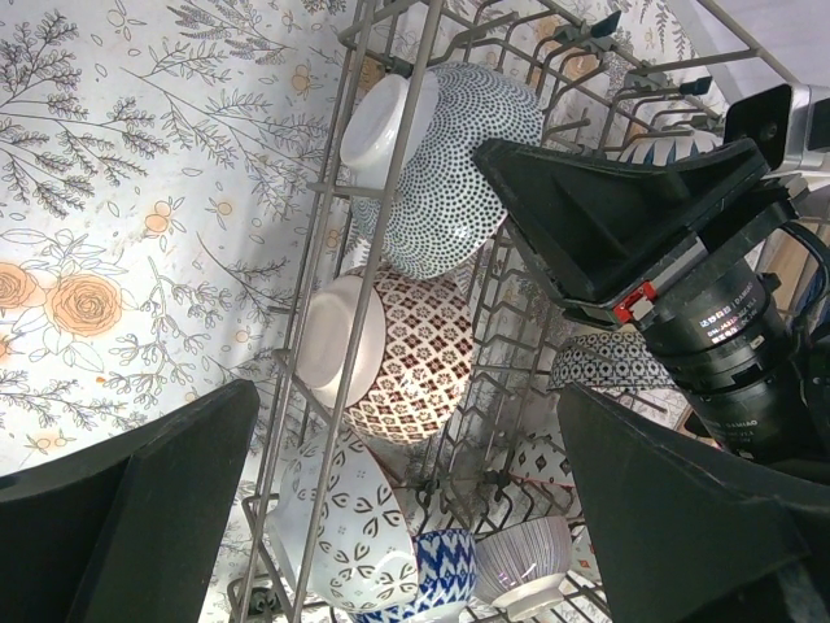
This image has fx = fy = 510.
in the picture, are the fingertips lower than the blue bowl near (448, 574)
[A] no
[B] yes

A

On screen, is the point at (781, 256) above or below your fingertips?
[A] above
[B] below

A

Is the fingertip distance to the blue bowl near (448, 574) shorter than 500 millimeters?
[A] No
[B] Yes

B

